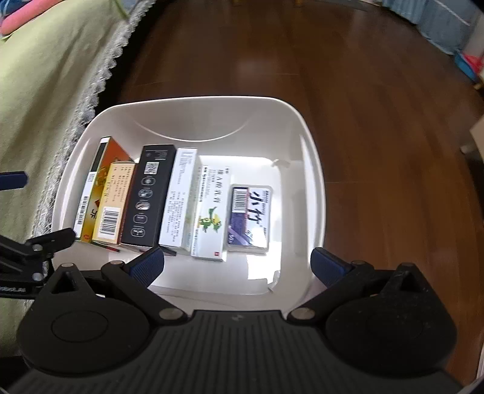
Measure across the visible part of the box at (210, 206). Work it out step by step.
True span: about 12.4 cm
Edges: (208, 258), (213, 165)
Span in pixels = sqrt((213 - 208)^2 + (258 - 165)^2) = 93 px
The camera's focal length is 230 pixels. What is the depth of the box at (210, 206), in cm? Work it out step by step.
Depth = focal length * true span / span in pixels = 230 * 12.4 / 93 = 30.7 cm
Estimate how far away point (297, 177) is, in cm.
25.6
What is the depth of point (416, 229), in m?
0.47
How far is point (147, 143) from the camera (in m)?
0.31
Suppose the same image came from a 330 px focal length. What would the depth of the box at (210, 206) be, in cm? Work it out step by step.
Depth = focal length * true span / span in pixels = 330 * 12.4 / 93 = 44.0 cm
